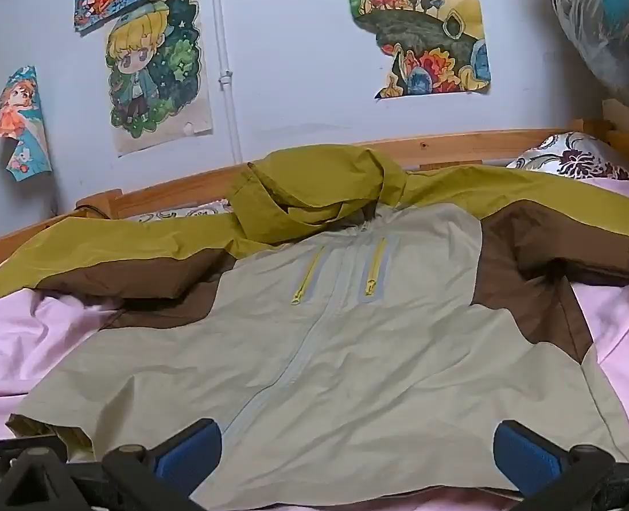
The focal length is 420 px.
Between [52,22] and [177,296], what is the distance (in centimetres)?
92.3

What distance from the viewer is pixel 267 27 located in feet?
2.576

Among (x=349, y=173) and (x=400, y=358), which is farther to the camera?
(x=349, y=173)

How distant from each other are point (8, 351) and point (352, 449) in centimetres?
41.0

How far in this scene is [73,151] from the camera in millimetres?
924

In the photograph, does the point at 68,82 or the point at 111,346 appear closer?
the point at 111,346

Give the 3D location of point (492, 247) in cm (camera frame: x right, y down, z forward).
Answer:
(21.4, -1.5, 48.6)

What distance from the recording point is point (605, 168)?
0.489 m

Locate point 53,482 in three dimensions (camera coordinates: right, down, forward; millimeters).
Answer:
(-52, 40, 62)

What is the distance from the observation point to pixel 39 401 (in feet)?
0.952

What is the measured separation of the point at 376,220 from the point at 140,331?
0.394 m

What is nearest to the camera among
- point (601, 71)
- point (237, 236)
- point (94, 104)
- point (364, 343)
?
point (364, 343)

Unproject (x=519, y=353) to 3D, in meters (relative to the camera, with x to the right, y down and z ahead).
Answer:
(0.154, 0.071, 0.288)

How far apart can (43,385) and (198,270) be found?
31.5cm

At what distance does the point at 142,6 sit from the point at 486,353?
0.998 m

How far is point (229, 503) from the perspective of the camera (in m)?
0.215

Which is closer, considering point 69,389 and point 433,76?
point 69,389

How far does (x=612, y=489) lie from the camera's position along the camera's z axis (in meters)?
0.060

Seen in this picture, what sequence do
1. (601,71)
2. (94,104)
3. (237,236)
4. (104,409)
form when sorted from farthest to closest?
(94,104), (237,236), (601,71), (104,409)

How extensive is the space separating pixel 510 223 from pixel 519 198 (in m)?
0.041

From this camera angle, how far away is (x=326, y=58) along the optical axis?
78.1 cm

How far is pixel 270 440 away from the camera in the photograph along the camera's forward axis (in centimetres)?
26.4

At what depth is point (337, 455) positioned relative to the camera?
0.745 feet
